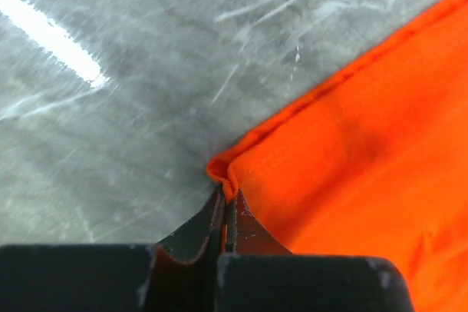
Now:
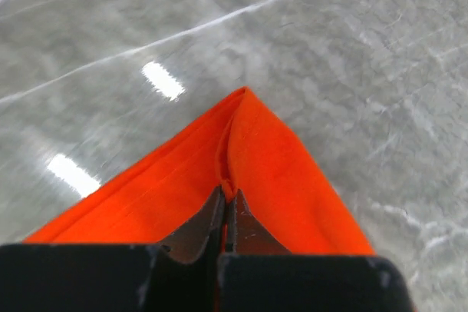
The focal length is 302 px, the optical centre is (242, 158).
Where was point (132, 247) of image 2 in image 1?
on the gripper
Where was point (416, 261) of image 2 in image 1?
out of view
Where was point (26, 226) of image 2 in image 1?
out of view
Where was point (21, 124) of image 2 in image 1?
out of view
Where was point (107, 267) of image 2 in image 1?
on the gripper
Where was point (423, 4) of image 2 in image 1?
out of view
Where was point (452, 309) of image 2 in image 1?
out of view
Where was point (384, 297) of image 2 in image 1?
on the gripper
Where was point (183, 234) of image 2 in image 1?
on the gripper
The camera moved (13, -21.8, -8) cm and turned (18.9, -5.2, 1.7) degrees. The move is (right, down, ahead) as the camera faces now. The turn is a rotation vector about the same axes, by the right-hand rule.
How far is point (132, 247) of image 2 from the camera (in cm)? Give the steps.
Same point in image 1: it moves with the camera, so can't triangulate
Estimated depth ~ 3.4 cm
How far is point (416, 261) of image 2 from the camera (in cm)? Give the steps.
Same point in image 1: out of view, so can't triangulate
Estimated depth ~ 24.0 cm
